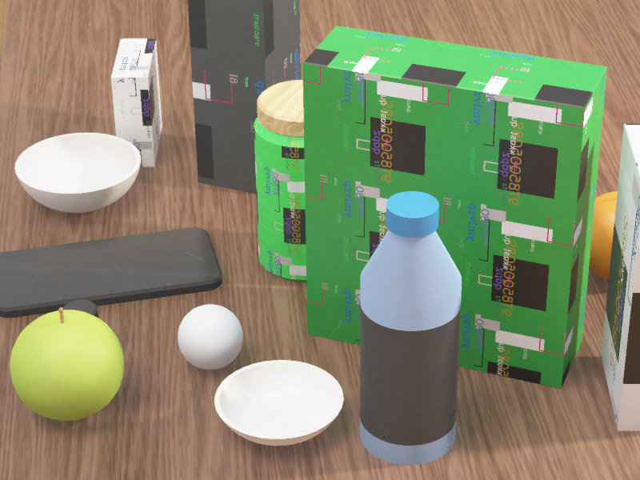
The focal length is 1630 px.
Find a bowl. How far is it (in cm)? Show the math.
Position in the image: (78, 170)
Endpoints: (16, 172), (137, 172)
Size in pixels = 137 - 16 = 121 px
Real size ≈ 9.3 cm
Distance from the camera = focal length * real size / size in pixels = 1630 * 9.3 / 121 = 125.3 cm
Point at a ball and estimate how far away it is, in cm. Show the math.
Position in the image: (210, 337)
Endpoints: (210, 304), (210, 369)
Size in pixels = 369 - 304 = 65 px
Real size ≈ 4.2 cm
Distance from the camera = focal length * real size / size in pixels = 1630 * 4.2 / 65 = 105.3 cm
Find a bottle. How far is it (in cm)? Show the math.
Position in the image: (410, 337)
Endpoints: (360, 328), (459, 328)
Size in pixels = 459 - 360 = 99 px
Real size ≈ 5.8 cm
Distance from the camera = focal length * real size / size in pixels = 1630 * 5.8 / 99 = 95.5 cm
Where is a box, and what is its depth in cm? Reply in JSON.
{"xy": [483, 176], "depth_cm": 99.2}
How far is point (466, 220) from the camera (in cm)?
101.2
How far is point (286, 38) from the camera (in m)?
1.235
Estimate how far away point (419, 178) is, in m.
1.009
